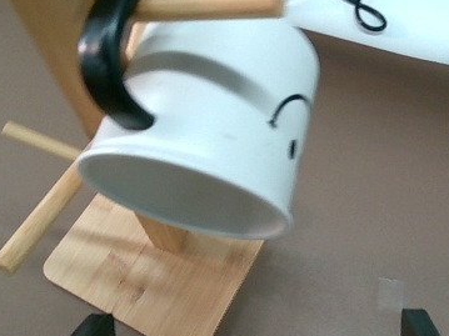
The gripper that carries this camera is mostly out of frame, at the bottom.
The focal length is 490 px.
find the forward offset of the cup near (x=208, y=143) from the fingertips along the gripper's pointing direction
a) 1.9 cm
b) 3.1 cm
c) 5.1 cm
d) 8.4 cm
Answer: a
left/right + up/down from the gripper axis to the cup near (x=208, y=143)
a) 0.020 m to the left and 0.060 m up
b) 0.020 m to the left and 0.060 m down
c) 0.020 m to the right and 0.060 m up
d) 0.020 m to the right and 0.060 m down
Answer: a
